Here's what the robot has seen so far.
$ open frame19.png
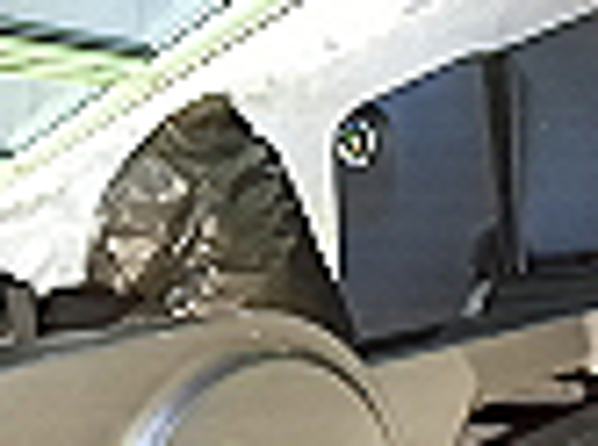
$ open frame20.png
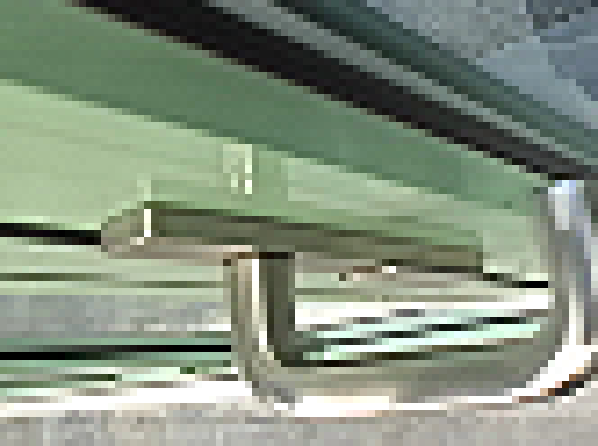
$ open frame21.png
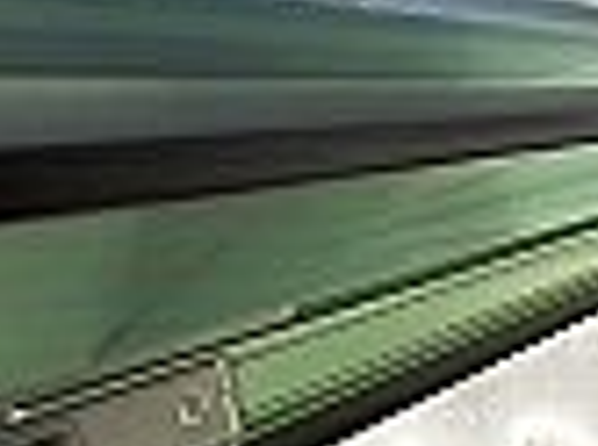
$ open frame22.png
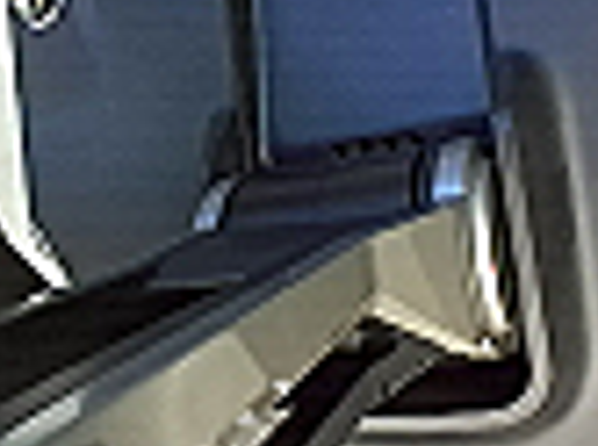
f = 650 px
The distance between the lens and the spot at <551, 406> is 38.5 centimeters.
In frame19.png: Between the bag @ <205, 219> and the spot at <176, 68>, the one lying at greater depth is the spot at <176, 68>.
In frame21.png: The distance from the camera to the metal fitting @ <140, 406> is 23.6 centimeters.
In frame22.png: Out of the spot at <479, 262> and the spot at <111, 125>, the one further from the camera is the spot at <111, 125>.
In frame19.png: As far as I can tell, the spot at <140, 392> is 19.2 centimeters from the camera.
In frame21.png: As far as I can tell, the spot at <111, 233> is 15.1 centimeters from the camera.
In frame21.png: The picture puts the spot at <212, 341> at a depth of 20.9 centimeters.
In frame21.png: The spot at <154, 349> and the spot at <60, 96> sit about 7.1 centimeters from each other.
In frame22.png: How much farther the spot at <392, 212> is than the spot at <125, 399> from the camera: 18.9 centimeters.
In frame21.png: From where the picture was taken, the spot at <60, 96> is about 15.5 centimeters away.
